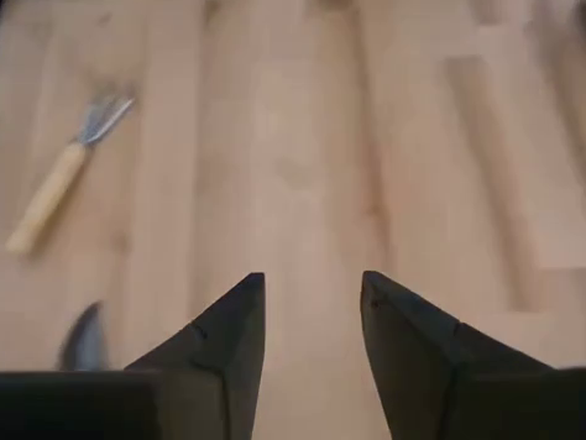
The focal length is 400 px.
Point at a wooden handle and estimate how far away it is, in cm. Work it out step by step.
Location: (47, 198)
Edges: (14, 253), (80, 144)
Apparent size = sqrt((80 - 14)^2 + (253 - 144)^2) = 127 px
Real size ≈ 9.3 cm
Depth = focal length * real size / apparent size = 400 * 9.3 / 127 = 29.3 cm
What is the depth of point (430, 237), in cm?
27.3
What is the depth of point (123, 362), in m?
0.26
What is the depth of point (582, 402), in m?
0.04
